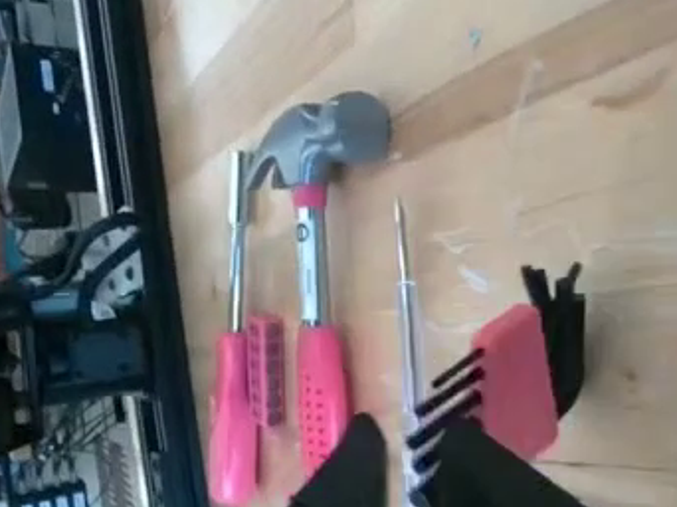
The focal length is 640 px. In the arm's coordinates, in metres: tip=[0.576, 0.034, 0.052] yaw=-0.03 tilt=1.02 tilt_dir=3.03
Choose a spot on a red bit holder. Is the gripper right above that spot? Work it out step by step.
Red bit holder: pixel (515, 387)
Where the gripper would land: (558, 409)
Gap right in the image ≈ -0.001 m
Gap up in the image ≈ 0.006 m
Image right, in the arm's axes = (cos(yaw), sin(yaw)) = (cos(-0.03), sin(-0.03)) = (1.000, -0.030)
Image up, in the arm's axes = (-sin(yaw), cos(yaw)) = (0.030, 1.000)
Move = gap right × image right + gap up × image up = -0.001 × (1.000, -0.030) + 0.006 × (0.030, 1.000) = (-0.001, 0.006) m
Goal = tip + move = (0.576, 0.034) + (-0.001, 0.006) = (0.575, 0.040) m
Length of the move = √((-0.001)² + 0.006²) = 0.006 m
Lined up (within 0.02 m)? 0.006 < 0.02, so yes
